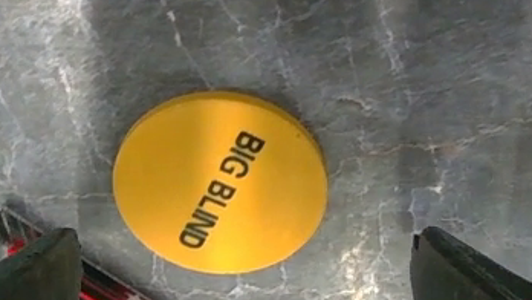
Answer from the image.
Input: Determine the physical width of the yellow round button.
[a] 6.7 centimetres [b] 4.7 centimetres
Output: b
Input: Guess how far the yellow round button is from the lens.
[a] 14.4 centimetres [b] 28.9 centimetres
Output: a
